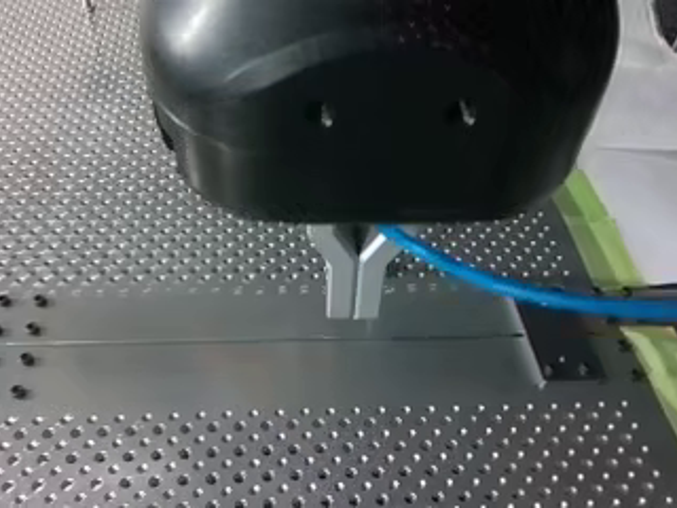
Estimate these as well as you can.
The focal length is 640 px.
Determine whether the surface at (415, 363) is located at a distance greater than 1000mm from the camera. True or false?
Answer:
False
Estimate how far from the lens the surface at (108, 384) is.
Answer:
Approx. 493mm
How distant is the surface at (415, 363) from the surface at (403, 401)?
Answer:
Approx. 40mm
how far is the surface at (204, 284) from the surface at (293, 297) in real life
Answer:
Approx. 81mm
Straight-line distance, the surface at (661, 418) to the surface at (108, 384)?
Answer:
Approx. 440mm
